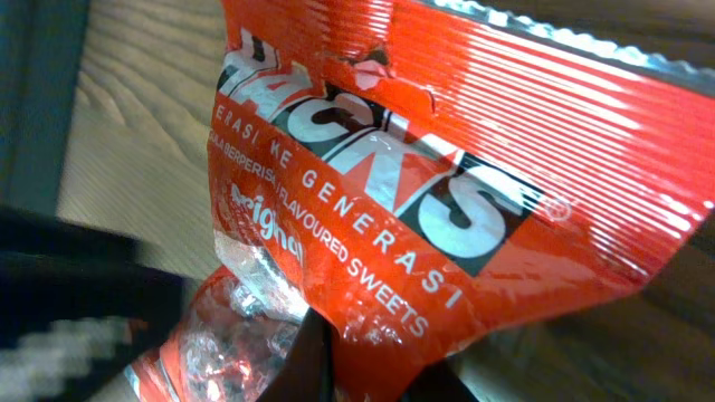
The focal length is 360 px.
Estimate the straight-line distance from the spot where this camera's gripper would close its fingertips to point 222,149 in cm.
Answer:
6.4

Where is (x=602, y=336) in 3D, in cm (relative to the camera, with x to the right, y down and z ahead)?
(5.5, 3.0, 7.9)

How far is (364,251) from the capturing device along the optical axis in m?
0.075

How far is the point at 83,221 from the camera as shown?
0.250 m

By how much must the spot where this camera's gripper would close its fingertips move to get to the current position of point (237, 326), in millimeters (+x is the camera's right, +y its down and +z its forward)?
(-37, 6, 21)

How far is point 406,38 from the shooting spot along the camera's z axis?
0.098 meters

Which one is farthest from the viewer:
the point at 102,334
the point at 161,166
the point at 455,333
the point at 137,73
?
the point at 137,73

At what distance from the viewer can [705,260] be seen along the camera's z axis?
7.0cm

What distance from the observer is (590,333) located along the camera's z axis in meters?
0.080

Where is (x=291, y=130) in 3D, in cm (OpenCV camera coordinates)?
(-1.7, -1.9, 9.9)

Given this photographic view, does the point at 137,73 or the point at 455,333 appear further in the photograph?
the point at 137,73

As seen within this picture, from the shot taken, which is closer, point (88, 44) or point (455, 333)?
point (455, 333)

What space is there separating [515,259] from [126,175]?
0.222 m

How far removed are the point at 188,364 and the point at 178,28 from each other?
16.3 centimetres

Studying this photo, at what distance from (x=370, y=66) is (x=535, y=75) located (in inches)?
1.80

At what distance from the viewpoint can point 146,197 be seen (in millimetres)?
199

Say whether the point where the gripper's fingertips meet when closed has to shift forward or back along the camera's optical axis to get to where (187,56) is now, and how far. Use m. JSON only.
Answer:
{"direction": "forward", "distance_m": 0.086}

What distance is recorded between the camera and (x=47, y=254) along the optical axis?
0.092 metres

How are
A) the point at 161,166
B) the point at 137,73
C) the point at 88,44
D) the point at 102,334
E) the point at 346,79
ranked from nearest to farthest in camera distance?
1. the point at 102,334
2. the point at 346,79
3. the point at 161,166
4. the point at 137,73
5. the point at 88,44

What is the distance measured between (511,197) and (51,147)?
32.4 centimetres

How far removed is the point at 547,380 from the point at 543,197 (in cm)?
4.4

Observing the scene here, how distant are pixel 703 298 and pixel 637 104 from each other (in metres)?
0.040

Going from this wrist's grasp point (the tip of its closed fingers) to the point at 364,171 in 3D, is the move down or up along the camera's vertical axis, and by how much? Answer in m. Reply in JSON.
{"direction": "up", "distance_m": 0.041}

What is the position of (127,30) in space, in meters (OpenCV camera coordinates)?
(-0.140, -0.104, 0.222)

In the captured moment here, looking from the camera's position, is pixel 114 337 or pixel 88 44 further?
pixel 88 44

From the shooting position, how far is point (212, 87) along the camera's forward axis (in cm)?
16.7

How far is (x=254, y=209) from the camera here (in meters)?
0.100
